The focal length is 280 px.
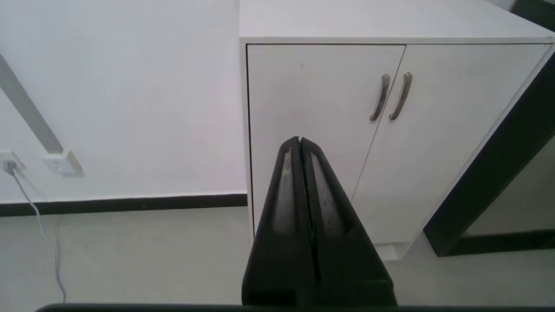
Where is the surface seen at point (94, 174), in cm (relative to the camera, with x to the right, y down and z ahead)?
(-62.4, 5.3, 97.1)

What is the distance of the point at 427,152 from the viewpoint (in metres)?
0.627

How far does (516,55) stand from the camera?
47.7 centimetres

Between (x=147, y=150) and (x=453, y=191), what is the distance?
100.0 centimetres

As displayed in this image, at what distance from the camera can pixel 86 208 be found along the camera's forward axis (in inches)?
42.35

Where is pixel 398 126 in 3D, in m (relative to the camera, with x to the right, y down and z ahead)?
(0.242, -0.066, 0.562)

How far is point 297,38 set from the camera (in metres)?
0.412

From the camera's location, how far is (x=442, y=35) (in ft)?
1.465

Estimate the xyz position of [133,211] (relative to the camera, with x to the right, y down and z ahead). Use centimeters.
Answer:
(-55.5, 20.3, 110.7)

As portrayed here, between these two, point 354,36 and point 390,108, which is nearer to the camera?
point 354,36

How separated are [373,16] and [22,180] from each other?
1.179m

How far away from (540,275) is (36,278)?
69.27 inches

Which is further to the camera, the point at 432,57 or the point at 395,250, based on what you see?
the point at 395,250

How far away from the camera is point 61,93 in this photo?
75.4cm

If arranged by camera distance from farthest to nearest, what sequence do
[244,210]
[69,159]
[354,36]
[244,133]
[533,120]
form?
[244,210] → [69,159] → [533,120] → [244,133] → [354,36]

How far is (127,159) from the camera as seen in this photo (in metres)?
0.937

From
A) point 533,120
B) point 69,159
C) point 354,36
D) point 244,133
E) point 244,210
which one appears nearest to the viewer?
point 354,36

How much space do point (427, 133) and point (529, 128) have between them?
301 mm

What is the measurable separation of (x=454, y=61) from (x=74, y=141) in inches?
39.58

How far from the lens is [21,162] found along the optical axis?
91.2 centimetres

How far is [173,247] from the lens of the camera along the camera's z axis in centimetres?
102.0

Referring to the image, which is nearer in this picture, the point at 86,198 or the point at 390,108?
the point at 390,108

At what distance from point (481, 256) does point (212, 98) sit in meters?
1.131
